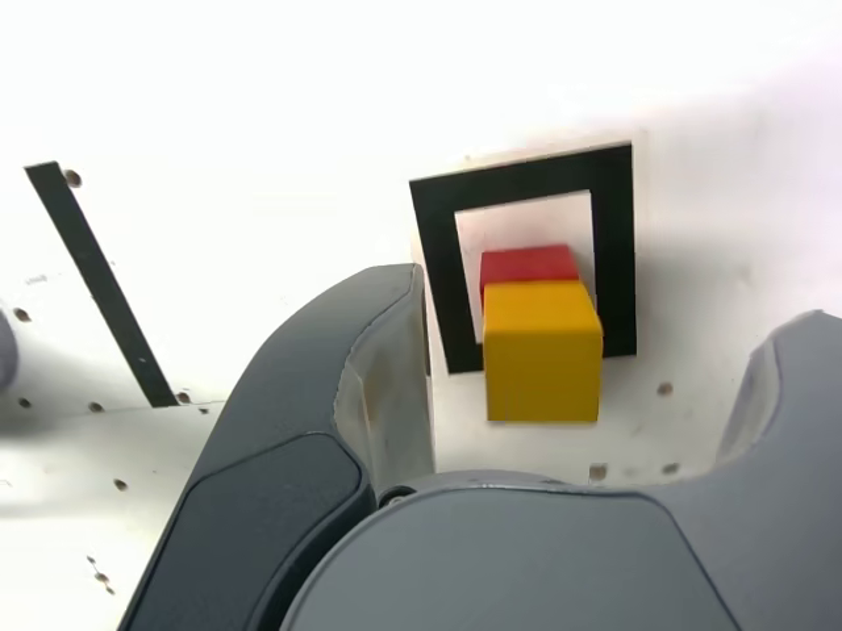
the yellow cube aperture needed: 1.5 inches
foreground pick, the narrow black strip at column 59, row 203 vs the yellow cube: The yellow cube
